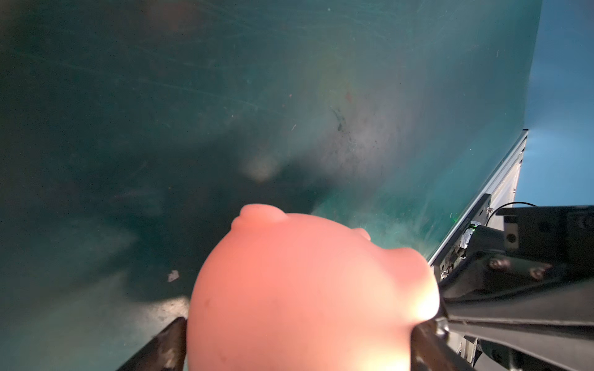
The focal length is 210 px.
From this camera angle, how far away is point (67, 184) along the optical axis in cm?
8.6

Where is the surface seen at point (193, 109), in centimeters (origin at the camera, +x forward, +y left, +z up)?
(10.4, 5.1, 3.9)

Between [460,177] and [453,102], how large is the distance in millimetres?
125

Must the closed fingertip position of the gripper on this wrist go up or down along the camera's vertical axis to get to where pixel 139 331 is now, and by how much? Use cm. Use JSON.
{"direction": "down", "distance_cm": 2.3}

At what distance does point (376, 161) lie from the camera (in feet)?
0.644

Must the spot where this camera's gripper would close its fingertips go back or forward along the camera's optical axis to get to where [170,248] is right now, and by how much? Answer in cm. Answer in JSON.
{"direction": "forward", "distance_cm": 1.9}

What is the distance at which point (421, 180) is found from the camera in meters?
0.253

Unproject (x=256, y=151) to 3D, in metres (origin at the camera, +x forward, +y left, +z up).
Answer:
(0.128, 0.024, 0.024)

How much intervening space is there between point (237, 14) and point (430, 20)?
184mm

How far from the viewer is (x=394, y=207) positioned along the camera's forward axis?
0.235 meters

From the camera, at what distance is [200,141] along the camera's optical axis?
11.0 centimetres

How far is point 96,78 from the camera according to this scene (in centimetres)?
8.3

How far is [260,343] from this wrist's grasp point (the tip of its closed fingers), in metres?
0.028

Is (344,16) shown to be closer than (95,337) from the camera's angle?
No

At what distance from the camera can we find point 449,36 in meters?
0.211

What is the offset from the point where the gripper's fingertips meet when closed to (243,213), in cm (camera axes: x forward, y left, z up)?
(0.3, 2.4, 4.1)

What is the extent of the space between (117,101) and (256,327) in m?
0.102

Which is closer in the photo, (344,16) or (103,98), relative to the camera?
(103,98)

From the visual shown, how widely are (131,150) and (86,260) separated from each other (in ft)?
0.172

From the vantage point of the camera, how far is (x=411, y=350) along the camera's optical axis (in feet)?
0.268

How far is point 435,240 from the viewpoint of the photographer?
1.067 ft

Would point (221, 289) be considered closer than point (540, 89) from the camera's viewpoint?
Yes

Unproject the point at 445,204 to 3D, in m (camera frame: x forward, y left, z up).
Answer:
(0.313, -0.228, -0.016)

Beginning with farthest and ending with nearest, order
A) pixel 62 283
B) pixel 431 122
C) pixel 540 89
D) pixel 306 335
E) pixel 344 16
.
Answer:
pixel 540 89 > pixel 431 122 > pixel 344 16 > pixel 62 283 > pixel 306 335

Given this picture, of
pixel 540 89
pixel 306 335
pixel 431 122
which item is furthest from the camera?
pixel 540 89

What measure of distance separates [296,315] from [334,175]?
11.7cm

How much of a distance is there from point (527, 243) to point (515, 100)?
36.9 cm
